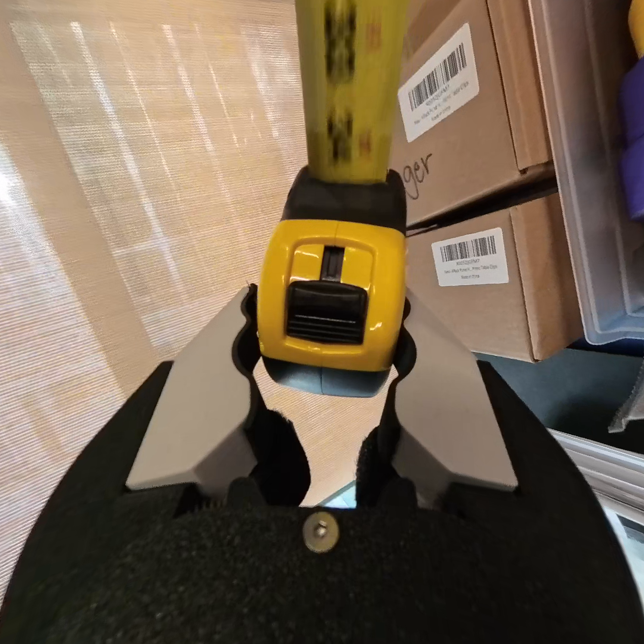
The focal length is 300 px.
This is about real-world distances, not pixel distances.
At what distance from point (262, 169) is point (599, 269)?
0.379 m

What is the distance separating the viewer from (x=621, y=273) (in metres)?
0.143

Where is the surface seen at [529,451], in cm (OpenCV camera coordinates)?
(4.6, 2.9, 6.6)

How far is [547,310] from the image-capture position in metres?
0.153

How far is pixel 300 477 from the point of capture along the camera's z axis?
9.4cm

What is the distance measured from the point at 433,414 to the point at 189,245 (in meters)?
0.359

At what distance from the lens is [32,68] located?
1.004 feet

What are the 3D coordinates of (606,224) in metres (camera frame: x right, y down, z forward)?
(0.131, -0.045, 0.136)

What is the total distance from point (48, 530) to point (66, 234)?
1.176 feet

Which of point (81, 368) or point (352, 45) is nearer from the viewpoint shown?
point (352, 45)

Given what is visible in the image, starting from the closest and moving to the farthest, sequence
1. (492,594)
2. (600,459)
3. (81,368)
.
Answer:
(492,594), (600,459), (81,368)

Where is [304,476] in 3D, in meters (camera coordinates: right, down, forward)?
(-0.005, 0.049, 0.095)

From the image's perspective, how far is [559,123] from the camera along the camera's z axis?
0.126m

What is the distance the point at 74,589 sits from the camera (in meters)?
0.047

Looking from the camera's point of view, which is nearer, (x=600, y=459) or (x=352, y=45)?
(x=352, y=45)

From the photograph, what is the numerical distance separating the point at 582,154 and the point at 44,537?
210 millimetres

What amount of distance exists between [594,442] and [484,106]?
0.193 meters

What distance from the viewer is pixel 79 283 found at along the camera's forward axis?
316 mm

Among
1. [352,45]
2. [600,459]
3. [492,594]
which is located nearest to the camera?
[492,594]

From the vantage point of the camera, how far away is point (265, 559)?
4.7 cm

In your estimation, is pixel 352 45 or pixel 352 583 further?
pixel 352 45

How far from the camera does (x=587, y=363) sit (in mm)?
181

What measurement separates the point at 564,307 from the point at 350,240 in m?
0.134
